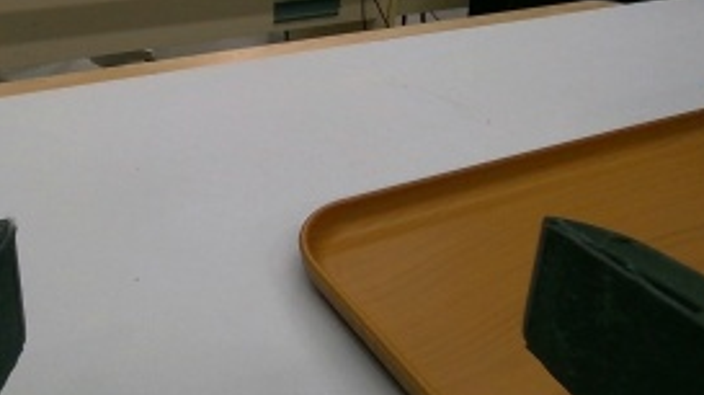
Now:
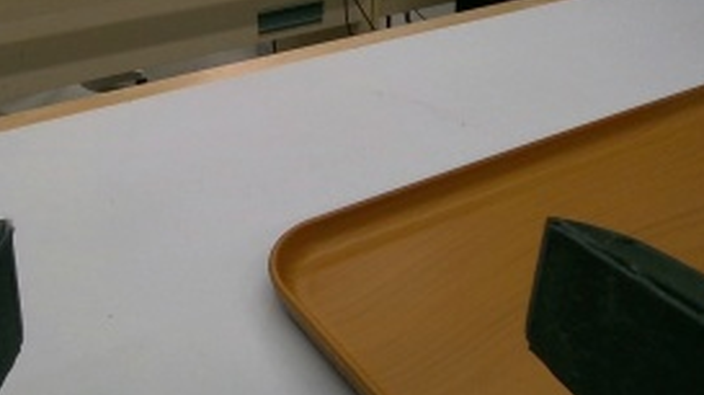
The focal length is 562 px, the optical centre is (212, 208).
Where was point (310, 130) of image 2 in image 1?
[336, 116]
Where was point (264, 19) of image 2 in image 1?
[280, 8]
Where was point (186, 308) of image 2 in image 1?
[215, 277]
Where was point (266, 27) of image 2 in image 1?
[282, 16]
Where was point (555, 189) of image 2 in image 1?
[580, 192]
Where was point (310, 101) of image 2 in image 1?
[336, 89]
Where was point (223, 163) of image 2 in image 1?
[249, 142]
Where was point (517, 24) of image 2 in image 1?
[542, 30]
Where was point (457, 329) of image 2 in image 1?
[483, 316]
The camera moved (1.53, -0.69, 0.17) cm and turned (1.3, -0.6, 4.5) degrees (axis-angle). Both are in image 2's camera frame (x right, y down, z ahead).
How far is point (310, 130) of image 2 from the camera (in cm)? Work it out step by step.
In image 1: (336, 116)
Lens distortion: small
With the camera's turn undone = (336, 116) rotated by (-1.3, 0.6, -4.5) degrees = (335, 119)
Parallax in x = 335 - 310 = 25 px
Pixels from centre = 335 - 212 = 123 px
Depth = (focal length * move right - pixels from centre * move ahead) / parallax = (562 * 1.53 - 123 * 0.17) / 25 = (859.86 - 20.91) / 25 = 838.95 / 25 = 33.6 cm
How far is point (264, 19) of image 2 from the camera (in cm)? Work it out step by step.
In image 1: (280, 8)
Lens distortion: small
With the camera's turn undone = (280, 8) rotated by (-1.3, 0.6, -4.5) degrees = (270, 17)
Parallax in x = 270 - 264 = 6 px, too small to triangulate
Estimated depth ≈ 151.9 cm
